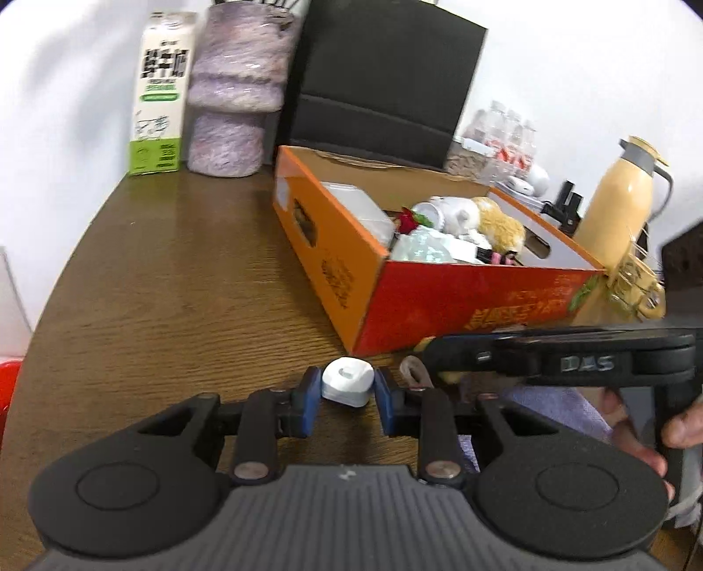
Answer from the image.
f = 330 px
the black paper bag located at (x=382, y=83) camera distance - 15.1 inches
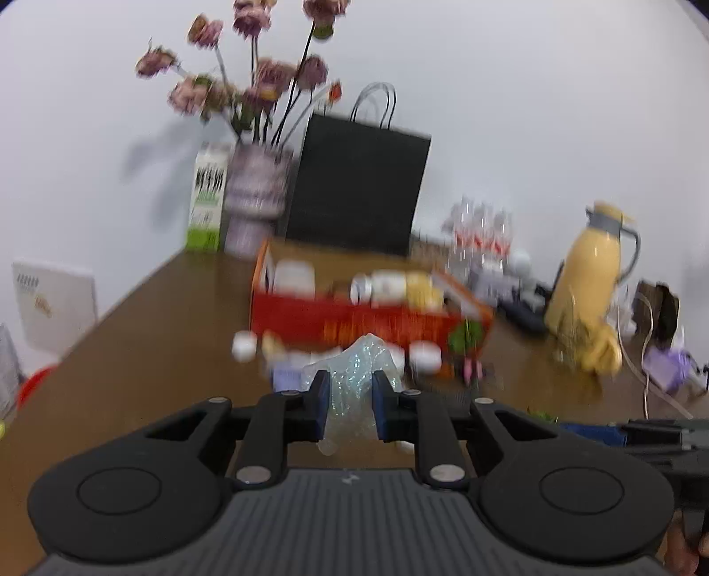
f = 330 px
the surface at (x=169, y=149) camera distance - 25.8 inches
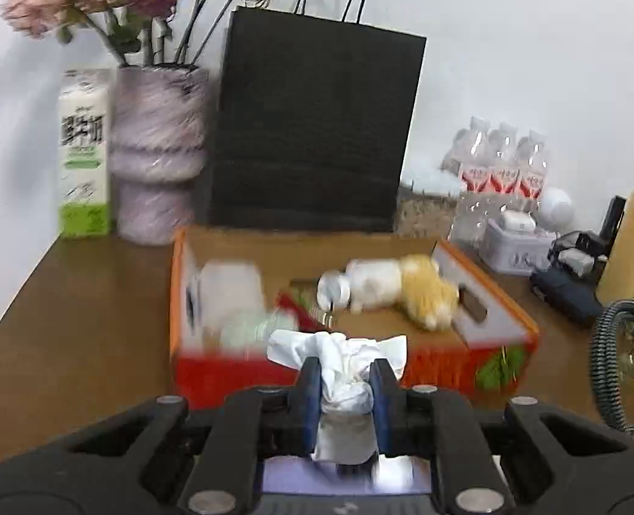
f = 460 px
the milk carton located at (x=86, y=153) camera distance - 21.5 inches
